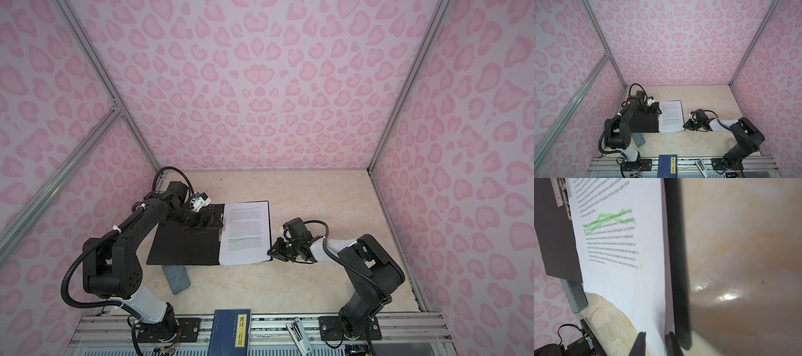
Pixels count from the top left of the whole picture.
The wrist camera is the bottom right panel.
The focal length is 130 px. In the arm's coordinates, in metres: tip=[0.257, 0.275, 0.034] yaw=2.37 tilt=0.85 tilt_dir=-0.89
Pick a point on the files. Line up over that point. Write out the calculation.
Files: at (617, 236)
Going straight down, the gripper lands at: (667, 328)
Error right in the image ≈ -0.065 m
Error up in the image ≈ 0.057 m
Image right, in the arm's axes = (cos(yaw), sin(yaw)) = (cos(2.37), sin(2.37)) = (-0.717, 0.697)
Image up, in the arm's axes = (-sin(yaw), cos(yaw)) = (-0.697, -0.717)
Move = error right * image right + error up * image up = -0.065 * (-0.717, 0.697) + 0.057 * (-0.697, -0.717) = (0.007, -0.086) m
Target = tip + move = (0.257, 0.275) + (0.007, -0.086) = (0.264, 0.189) m
Distance to move = sqrt(0.007^2 + (-0.086)^2) = 0.086 m
Lined up before moving (within 0.02 m)? 0.086 >= 0.02, so no
